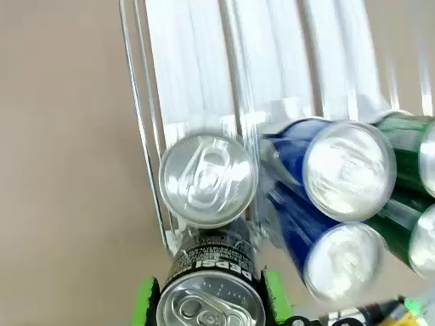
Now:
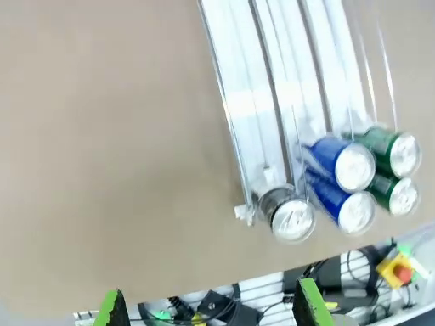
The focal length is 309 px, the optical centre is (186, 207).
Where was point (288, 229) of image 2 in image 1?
hidden
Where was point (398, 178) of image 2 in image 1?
[433, 200]
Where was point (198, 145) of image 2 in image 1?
[112, 132]
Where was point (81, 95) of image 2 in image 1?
out of view
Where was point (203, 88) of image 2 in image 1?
[127, 51]
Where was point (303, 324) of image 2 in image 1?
on the gripper
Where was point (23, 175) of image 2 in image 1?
out of view
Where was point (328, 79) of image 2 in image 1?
[320, 47]
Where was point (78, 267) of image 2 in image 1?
out of view
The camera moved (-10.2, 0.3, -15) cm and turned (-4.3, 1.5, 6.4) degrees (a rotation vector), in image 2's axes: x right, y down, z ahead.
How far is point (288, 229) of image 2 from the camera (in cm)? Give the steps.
In image 1: hidden, so can't triangulate
Depth by eye: about 33.0 cm
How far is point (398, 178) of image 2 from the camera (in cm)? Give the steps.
In image 1: (433, 200)
Lens distortion: too large to triangulate
Depth by eye: about 30.2 cm
